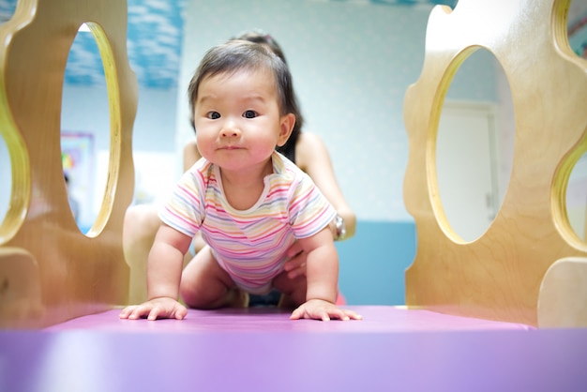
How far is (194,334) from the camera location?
0.42m

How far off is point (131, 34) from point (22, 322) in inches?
156

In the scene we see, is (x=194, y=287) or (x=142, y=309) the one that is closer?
(x=142, y=309)

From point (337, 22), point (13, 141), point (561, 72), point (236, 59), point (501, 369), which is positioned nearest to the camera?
point (501, 369)

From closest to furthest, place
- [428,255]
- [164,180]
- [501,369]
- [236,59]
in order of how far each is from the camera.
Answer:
1. [501,369]
2. [236,59]
3. [428,255]
4. [164,180]

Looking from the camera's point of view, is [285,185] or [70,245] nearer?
[70,245]

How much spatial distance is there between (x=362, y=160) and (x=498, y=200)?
1051 millimetres

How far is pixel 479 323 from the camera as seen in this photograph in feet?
2.09

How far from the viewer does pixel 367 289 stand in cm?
275

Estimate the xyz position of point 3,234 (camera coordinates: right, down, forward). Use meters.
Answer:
(-0.27, 0.04, 0.44)

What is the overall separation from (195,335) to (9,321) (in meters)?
0.18

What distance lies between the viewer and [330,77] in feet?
10.2

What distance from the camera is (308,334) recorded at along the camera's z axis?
1.40 feet

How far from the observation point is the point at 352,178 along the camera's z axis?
120 inches

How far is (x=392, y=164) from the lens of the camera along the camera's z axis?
3096 mm

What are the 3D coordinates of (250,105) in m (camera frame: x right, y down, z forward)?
(-0.07, -0.14, 0.72)

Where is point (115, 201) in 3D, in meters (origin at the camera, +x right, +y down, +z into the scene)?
(-0.32, 0.01, 0.85)

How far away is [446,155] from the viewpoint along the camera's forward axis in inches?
130

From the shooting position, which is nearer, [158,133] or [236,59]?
[236,59]

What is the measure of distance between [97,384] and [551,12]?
0.61 m

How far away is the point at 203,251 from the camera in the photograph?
3.37ft

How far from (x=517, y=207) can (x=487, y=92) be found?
117 inches

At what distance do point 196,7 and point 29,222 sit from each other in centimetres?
288
